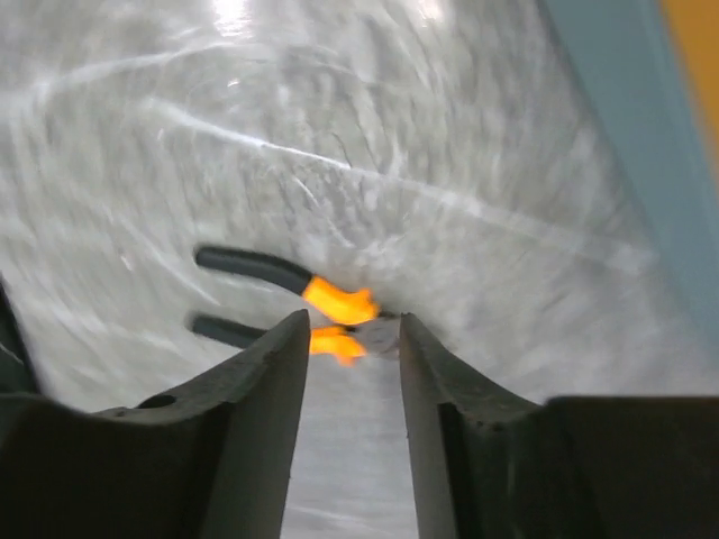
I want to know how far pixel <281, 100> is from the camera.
Maybe 20.4 centimeters.
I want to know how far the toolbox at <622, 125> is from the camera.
Maybe 20.4 centimeters.
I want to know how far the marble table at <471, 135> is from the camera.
Maybe 20.8 centimeters.
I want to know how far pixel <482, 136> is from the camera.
Maybe 20.8 centimeters.
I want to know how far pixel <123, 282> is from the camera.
Maybe 24.0 centimeters.
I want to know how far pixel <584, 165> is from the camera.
Maybe 21.1 centimeters.
